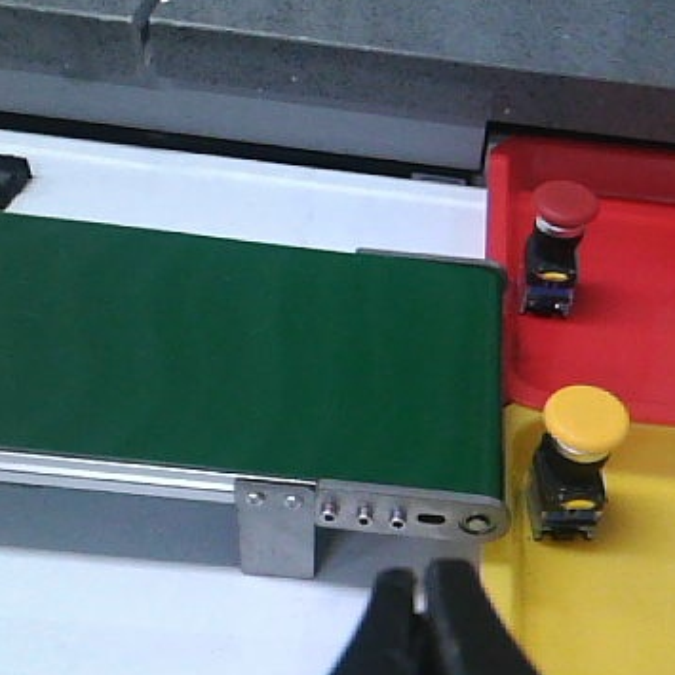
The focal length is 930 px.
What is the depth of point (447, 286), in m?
0.473
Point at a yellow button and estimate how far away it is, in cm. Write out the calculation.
Location: (586, 419)
Edge pixels: (544, 420), (628, 420)
Size in pixels = 628 - 544 = 84 px
Real size ≈ 3.6 cm
Depth = focal length × real size / size in pixels = 930 × 3.6 / 84 = 39.9 cm
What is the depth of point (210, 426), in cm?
39.6
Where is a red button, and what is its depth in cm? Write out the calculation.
Location: (565, 204)
Edge pixels: (535, 205), (597, 205)
Size in pixels = 597 - 535 = 62 px
Real size ≈ 3.5 cm
Depth = focal length × real size / size in pixels = 930 × 3.5 / 62 = 52.5 cm
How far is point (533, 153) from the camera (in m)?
0.634
